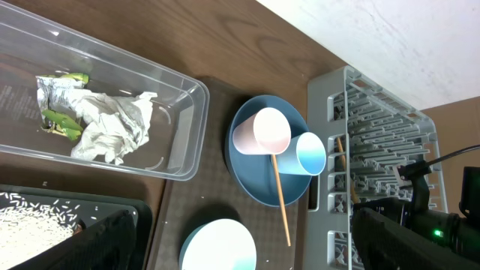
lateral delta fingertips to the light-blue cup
0.12m right
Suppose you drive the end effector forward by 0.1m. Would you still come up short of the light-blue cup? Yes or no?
Yes
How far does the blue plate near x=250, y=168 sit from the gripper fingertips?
About 0.36m
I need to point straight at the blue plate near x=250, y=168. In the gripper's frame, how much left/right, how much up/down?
0.02m right, 0.18m down
